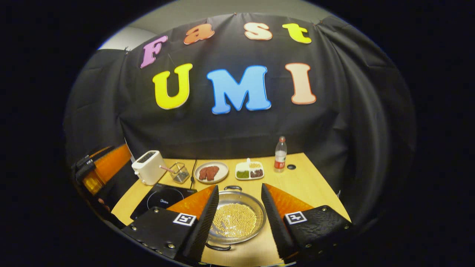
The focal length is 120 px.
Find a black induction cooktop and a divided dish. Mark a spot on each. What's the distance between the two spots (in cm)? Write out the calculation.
Black induction cooktop: at (161, 197), depth ≈ 39.2 cm
Divided dish: at (249, 171), depth ≈ 64.0 cm
Difference across the image ≈ 42.4 cm
Depth difference = 64.0 - 39.2 = 24.8 cm
Distance = √(difference across the image² + depth difference²) = √(42.4² + 24.8²) = 49.1 cm
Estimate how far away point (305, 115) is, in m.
0.63
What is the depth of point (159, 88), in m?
0.61
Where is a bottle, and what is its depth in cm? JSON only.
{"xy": [280, 155], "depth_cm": 57.0}
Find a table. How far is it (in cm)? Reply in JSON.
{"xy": [315, 185], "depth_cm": 44.7}
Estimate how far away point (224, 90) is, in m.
0.63
